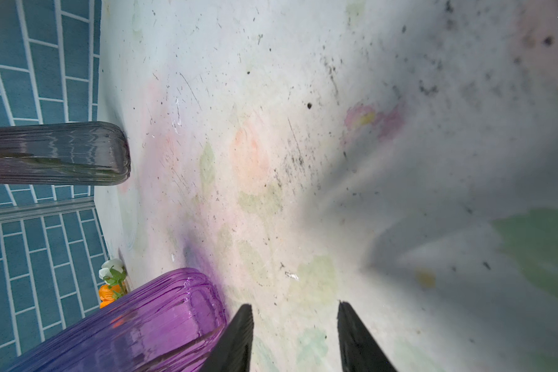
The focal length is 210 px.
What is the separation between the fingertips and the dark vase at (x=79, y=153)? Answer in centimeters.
43.1 cm

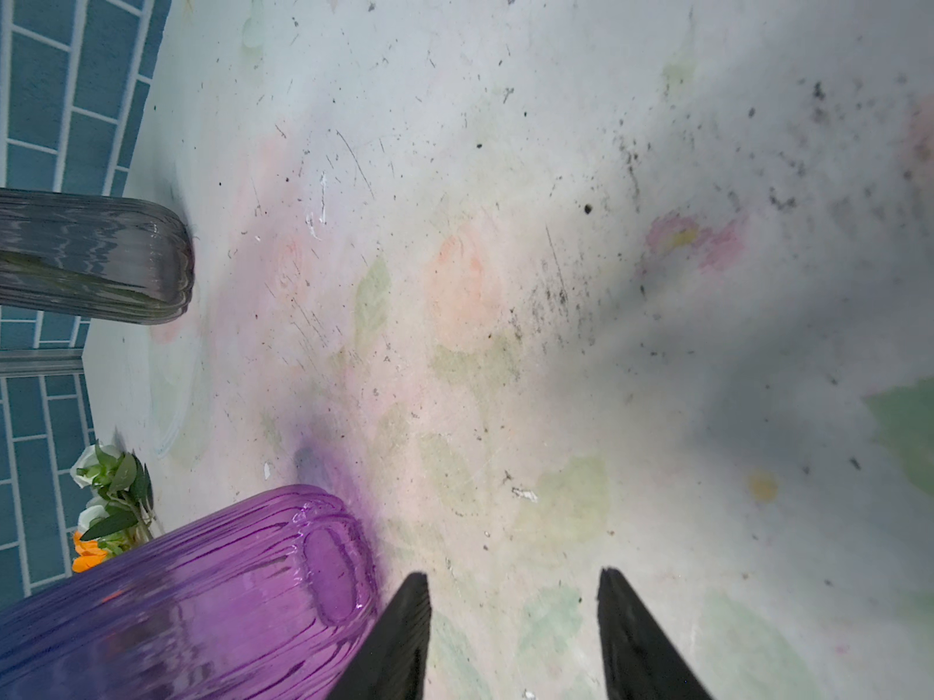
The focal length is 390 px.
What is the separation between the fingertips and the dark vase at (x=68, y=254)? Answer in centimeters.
43.3 cm

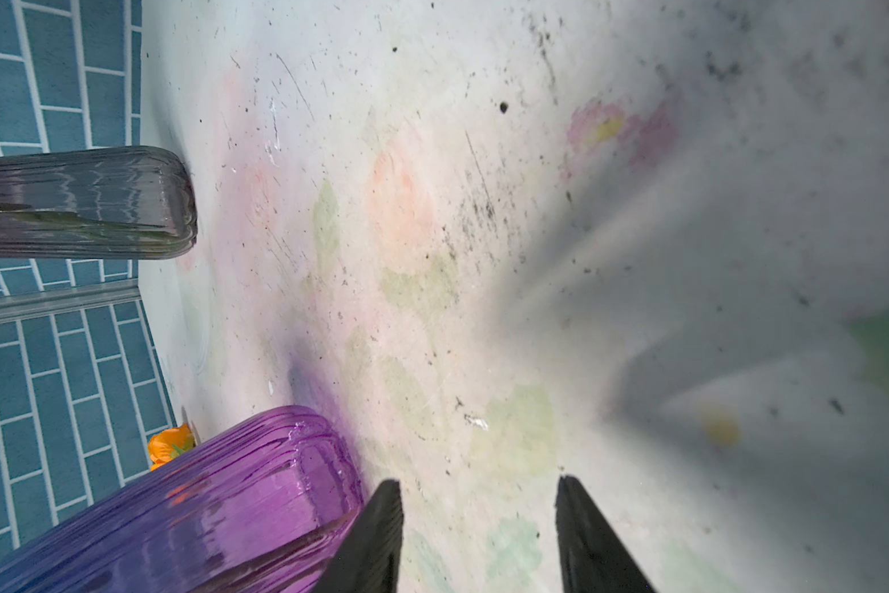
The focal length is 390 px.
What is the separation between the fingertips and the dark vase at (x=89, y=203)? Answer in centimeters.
43.7 cm

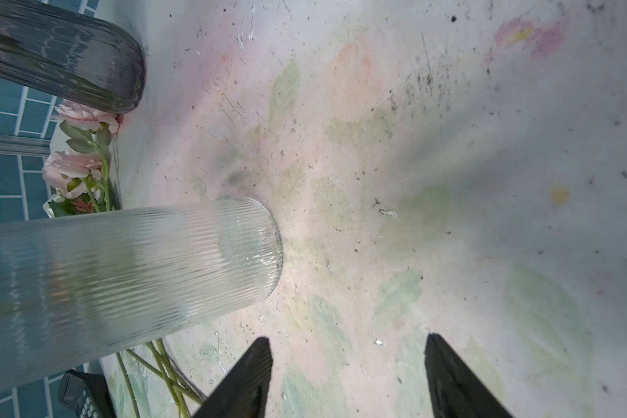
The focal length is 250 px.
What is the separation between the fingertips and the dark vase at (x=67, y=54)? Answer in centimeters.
42.7 cm

